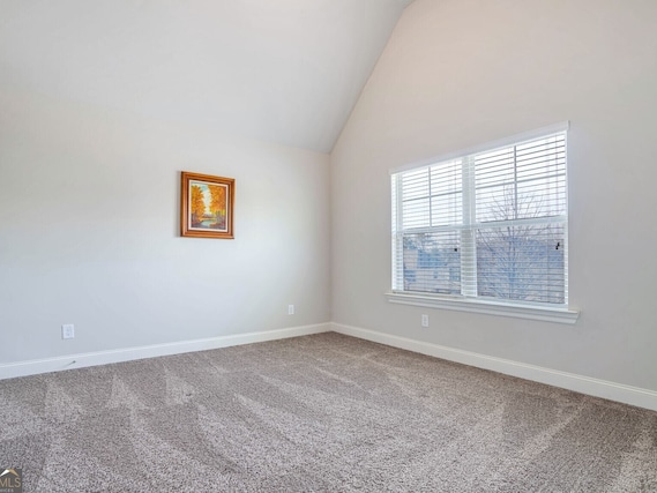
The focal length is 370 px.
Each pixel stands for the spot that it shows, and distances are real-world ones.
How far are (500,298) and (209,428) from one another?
8.24 feet

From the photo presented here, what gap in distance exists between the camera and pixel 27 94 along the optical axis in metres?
3.05

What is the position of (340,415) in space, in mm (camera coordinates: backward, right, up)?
(-2327, 71, -1064)

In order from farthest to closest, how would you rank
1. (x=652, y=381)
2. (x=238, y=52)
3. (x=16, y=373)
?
(x=238, y=52) → (x=16, y=373) → (x=652, y=381)

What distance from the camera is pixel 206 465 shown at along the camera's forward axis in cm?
172

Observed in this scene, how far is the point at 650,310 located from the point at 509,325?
3.01 feet

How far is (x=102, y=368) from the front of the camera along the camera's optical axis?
319 centimetres

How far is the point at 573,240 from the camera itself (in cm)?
277

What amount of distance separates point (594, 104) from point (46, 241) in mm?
4437

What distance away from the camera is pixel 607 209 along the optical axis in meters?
2.61

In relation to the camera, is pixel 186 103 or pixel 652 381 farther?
pixel 186 103

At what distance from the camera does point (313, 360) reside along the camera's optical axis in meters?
3.55

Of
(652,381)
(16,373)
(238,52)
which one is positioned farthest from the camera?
(238,52)

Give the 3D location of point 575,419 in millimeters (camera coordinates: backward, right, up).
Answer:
(-2261, 1487, -1043)

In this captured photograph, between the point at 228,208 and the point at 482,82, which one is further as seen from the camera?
the point at 228,208

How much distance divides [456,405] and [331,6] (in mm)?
3603

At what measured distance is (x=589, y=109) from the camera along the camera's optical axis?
8.82 ft

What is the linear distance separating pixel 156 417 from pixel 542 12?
403cm

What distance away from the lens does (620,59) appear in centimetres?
255

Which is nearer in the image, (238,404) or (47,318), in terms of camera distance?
(238,404)

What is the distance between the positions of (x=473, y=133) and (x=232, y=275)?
113 inches

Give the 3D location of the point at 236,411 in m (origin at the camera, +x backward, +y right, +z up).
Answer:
(-2.35, -0.60, -1.06)

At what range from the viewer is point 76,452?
1.82m
